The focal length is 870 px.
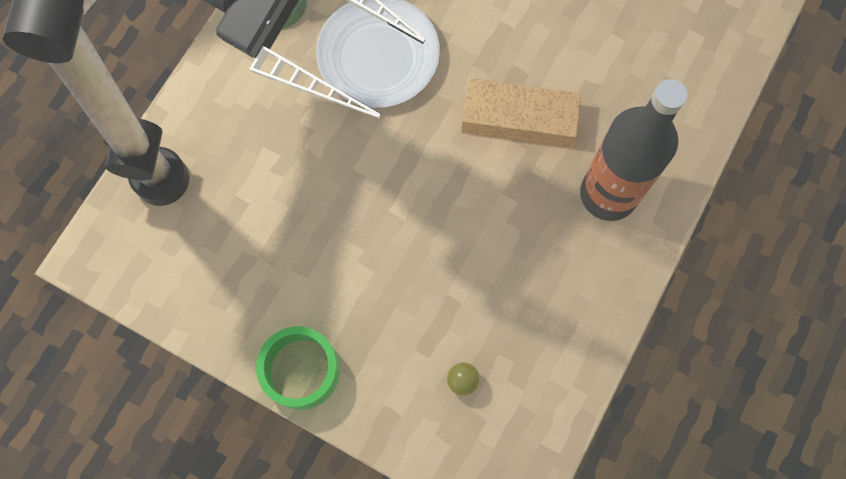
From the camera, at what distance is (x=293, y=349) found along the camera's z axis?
3.518ft

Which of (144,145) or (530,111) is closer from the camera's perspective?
(144,145)

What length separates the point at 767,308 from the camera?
180.2 centimetres

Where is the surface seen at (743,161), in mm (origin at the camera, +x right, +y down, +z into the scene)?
(699, -171, 1889)

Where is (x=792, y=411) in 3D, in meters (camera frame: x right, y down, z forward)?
(0.745, 0.347, 1.746)

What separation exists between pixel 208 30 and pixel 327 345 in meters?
0.481

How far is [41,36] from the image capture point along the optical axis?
2.275 feet

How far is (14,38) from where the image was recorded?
0.703 meters

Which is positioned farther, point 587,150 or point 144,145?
point 587,150

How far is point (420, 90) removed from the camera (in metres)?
1.137

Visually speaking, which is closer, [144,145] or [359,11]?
[144,145]

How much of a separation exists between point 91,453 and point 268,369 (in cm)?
87.9

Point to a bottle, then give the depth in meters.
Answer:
(634, 154), 0.919 meters

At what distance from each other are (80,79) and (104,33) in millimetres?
1302

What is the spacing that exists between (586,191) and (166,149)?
53.7 cm

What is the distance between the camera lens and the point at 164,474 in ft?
5.657

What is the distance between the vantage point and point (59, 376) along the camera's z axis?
1778 millimetres

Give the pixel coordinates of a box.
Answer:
(521, 113)

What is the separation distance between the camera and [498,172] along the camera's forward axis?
1.132 m
